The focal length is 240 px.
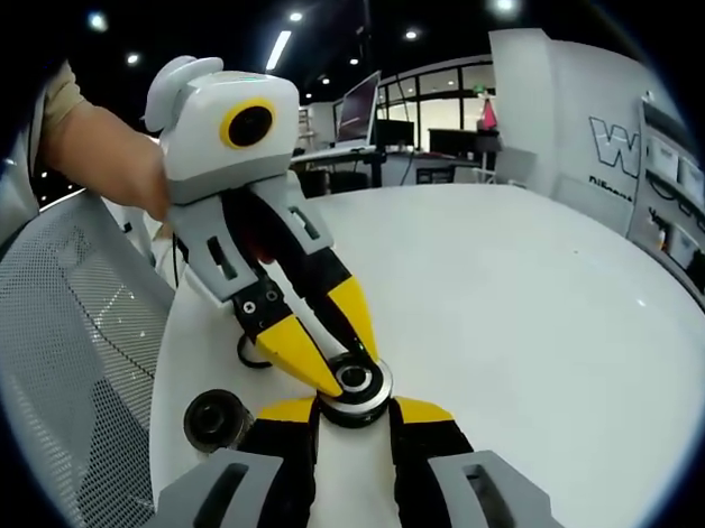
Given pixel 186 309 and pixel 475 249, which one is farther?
pixel 475 249

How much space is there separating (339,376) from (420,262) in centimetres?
17.7

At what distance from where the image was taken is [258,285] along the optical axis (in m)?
0.10

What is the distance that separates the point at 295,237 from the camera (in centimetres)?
12.8

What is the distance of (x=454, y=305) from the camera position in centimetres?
19.3

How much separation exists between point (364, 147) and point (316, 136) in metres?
3.58

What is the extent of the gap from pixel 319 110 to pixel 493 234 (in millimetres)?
4477

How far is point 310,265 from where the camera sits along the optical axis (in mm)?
124

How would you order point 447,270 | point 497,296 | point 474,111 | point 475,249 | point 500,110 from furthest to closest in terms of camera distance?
point 474,111 > point 500,110 > point 475,249 > point 447,270 > point 497,296

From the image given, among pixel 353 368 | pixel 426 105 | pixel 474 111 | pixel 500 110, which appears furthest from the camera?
pixel 426 105

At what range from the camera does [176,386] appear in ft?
0.40

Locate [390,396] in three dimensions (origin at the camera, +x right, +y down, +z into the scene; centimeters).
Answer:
(2.0, 7.0, 11.1)

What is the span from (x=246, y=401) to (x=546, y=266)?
0.37 meters

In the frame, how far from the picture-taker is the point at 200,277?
0.09 m

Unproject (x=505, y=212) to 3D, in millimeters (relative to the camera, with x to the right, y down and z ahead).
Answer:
(350, -125, 455)

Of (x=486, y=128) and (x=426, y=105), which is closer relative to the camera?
(x=486, y=128)

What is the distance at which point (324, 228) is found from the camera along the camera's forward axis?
0.14 m

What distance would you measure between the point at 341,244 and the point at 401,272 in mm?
98

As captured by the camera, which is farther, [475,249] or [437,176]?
[437,176]

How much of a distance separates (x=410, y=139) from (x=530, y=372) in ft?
8.61

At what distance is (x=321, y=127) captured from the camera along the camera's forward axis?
3.78 m

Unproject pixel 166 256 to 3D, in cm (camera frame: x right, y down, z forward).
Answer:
(-72.6, -4.6, 72.2)

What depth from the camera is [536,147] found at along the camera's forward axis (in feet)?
4.79
